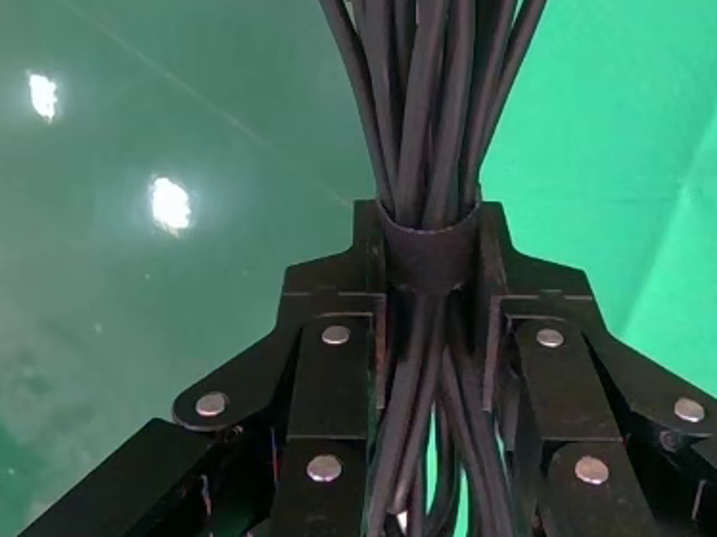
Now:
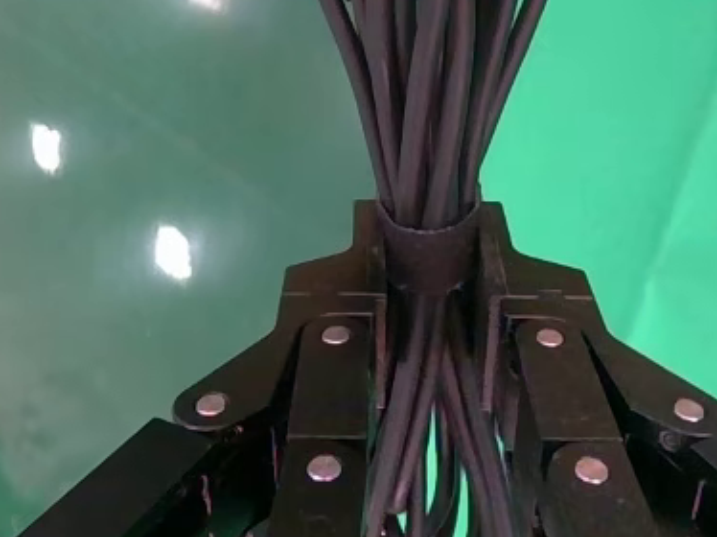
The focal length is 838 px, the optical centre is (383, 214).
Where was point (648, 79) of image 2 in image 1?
out of view
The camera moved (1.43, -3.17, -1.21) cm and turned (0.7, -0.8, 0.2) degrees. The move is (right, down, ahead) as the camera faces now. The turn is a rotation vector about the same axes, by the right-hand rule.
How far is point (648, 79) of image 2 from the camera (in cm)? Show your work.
In image 1: out of view, so can't triangulate
Depth by eye ≈ 32.6 cm
